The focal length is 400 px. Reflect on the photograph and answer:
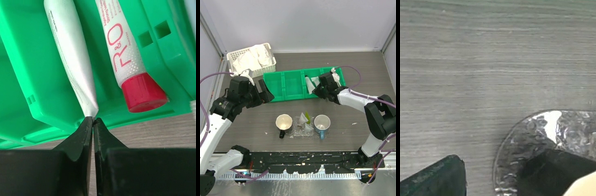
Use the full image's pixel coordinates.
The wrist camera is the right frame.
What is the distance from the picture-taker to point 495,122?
1.198ft

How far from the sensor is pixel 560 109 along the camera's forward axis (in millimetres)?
380

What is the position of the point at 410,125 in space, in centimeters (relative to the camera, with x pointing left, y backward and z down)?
(6.9, -34.6, 2.3)

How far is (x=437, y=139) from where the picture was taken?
13.88 inches

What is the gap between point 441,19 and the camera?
34.6 centimetres

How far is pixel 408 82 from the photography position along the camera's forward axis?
1.126 feet

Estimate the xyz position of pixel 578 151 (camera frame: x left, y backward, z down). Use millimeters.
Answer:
(-80, -387, 53)

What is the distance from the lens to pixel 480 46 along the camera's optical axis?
35.6 centimetres

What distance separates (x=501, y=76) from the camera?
36.3 cm

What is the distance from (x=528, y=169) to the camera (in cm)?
33.6

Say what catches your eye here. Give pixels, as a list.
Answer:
- clear tray [525, 141]

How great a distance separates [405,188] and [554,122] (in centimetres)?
27.7

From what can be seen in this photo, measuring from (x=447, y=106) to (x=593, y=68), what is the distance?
14.4 cm

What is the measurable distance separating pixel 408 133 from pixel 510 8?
13.7cm

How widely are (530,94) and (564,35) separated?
64mm
